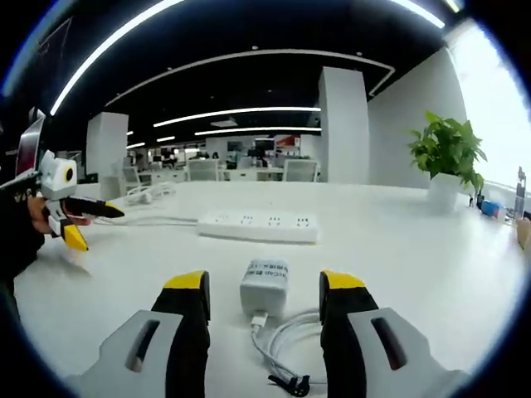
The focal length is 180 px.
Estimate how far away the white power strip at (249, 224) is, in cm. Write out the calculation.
Physical span ≈ 20.2 cm
Edges: (198, 222), (319, 228)
Span in the image = √((319 − 198)² + (228 − 222)²) = 121 px
Distance from the camera = focal length × physical span / span in the image = 180 × 20.2 / 121 = 30.0 cm
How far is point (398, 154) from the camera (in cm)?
218.5
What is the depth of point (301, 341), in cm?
9.6
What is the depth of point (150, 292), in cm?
13.5
